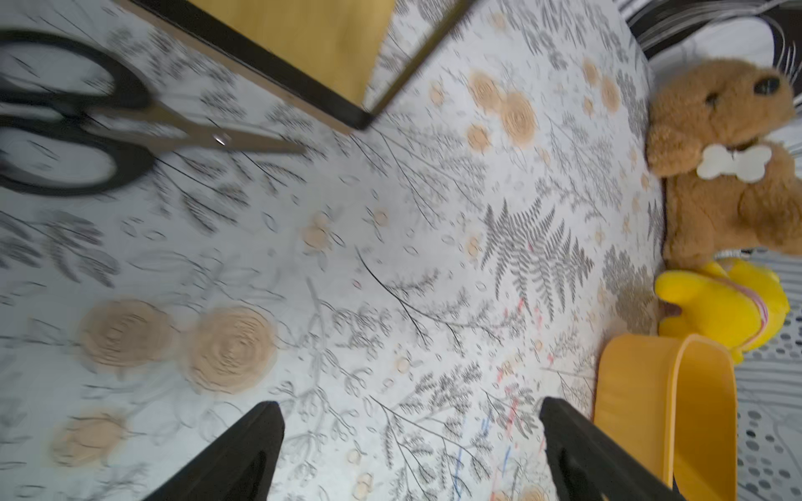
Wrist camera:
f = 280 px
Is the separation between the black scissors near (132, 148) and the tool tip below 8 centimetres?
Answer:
no
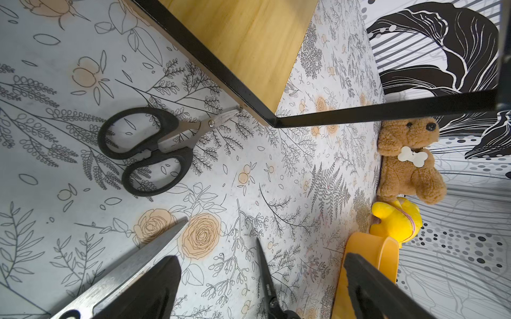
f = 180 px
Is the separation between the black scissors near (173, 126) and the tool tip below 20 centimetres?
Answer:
yes
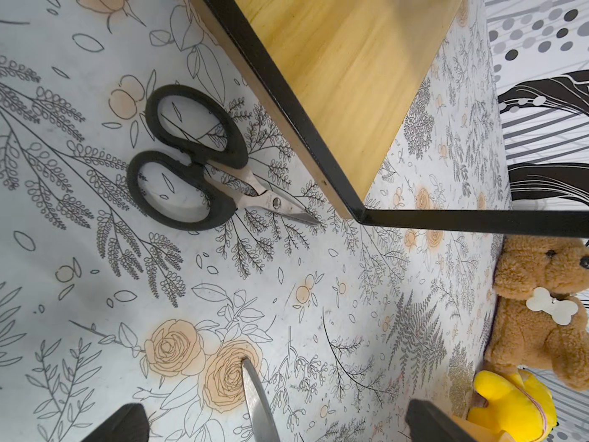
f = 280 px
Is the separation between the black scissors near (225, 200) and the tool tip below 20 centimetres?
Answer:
yes
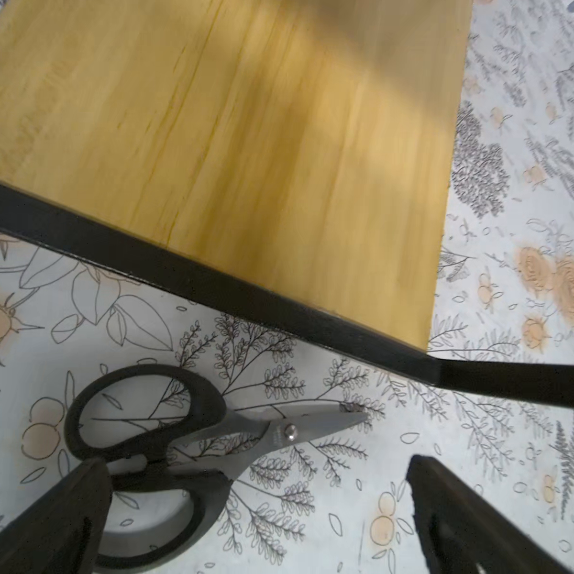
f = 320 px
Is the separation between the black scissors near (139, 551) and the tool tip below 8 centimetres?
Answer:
yes
